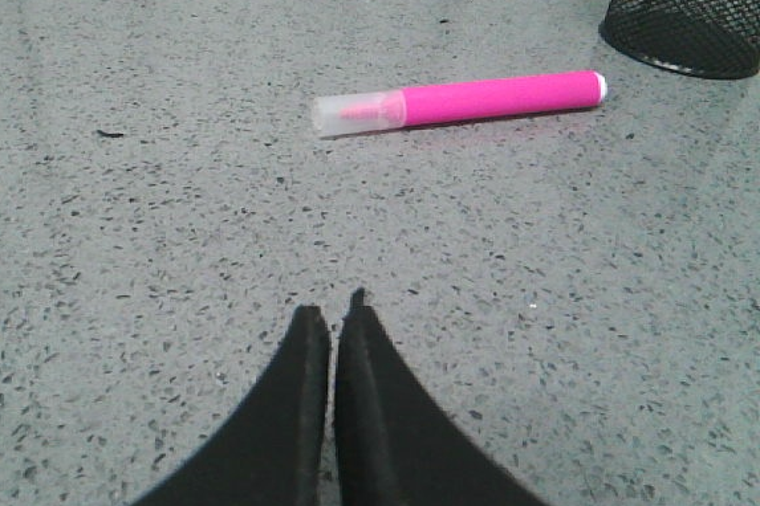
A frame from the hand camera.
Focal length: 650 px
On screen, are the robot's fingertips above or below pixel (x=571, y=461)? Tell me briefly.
The robot's fingertips appear above pixel (x=571, y=461) in the camera image.
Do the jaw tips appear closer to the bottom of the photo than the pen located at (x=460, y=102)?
Yes.
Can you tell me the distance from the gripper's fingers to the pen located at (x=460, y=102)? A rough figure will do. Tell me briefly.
About 164 millimeters from the pen located at (x=460, y=102).
